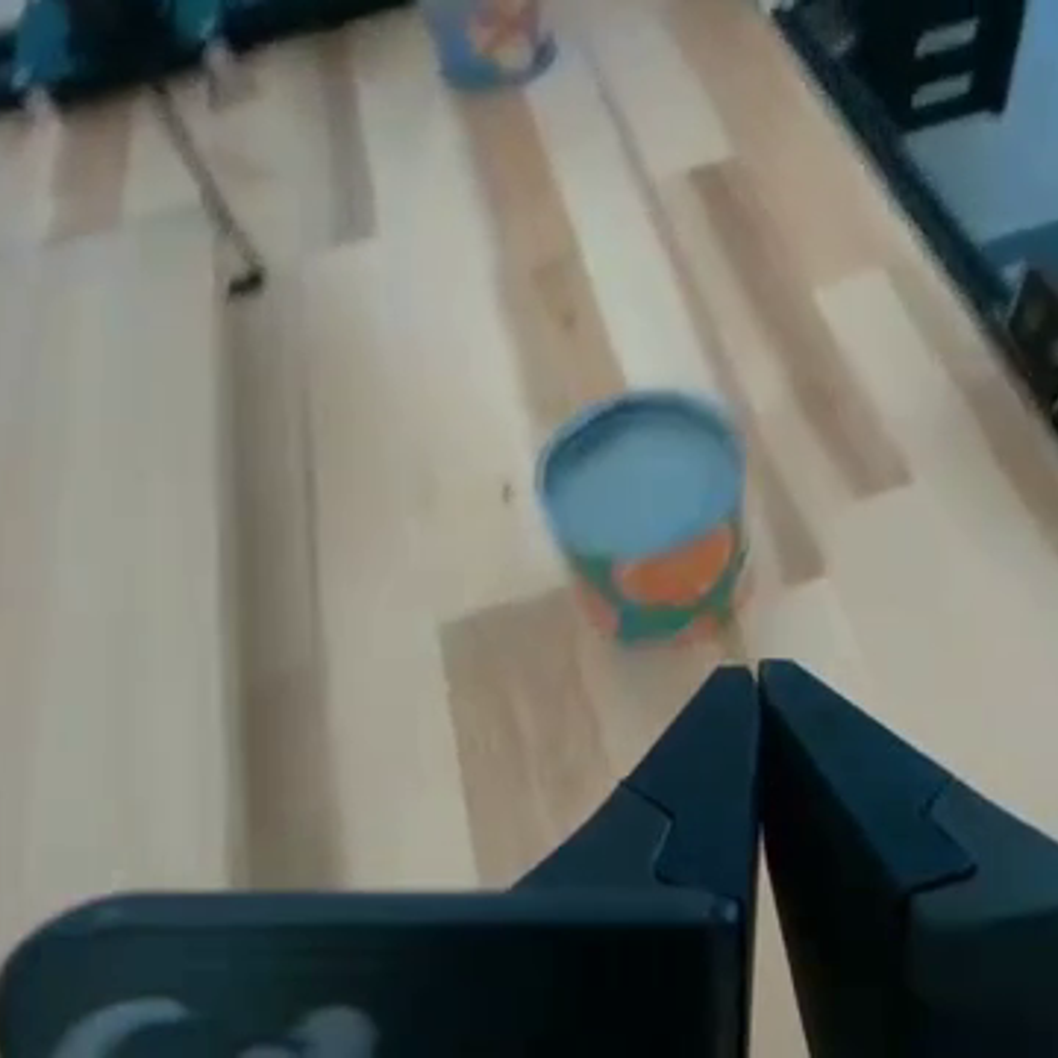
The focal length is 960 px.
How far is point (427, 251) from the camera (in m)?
0.451
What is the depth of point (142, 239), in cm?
40.5
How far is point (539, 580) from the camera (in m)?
0.340
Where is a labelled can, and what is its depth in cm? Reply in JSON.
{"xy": [642, 465], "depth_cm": 29.8}
